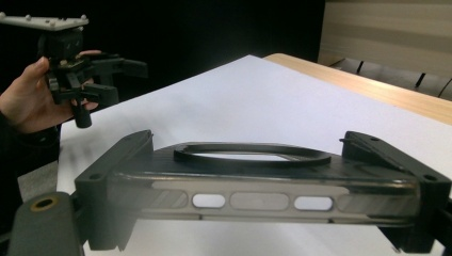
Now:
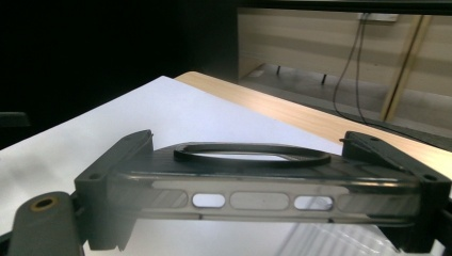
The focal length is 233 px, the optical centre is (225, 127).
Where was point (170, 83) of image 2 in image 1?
[258, 62]
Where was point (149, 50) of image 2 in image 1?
[230, 35]
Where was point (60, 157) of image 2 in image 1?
[154, 120]
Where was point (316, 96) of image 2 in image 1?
hidden
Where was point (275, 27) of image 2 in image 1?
[367, 16]
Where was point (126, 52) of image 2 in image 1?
[208, 35]
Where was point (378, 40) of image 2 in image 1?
out of view
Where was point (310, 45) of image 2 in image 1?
[411, 37]
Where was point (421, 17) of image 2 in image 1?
out of view
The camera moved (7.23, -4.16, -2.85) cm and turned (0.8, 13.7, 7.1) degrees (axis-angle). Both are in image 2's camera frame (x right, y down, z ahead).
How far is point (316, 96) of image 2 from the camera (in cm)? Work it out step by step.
In image 1: hidden, so can't triangulate
Depth by eye ~ 175.8 cm
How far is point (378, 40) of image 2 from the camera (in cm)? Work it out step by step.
In image 1: out of view, so can't triangulate
Depth by eye ~ 118.7 cm
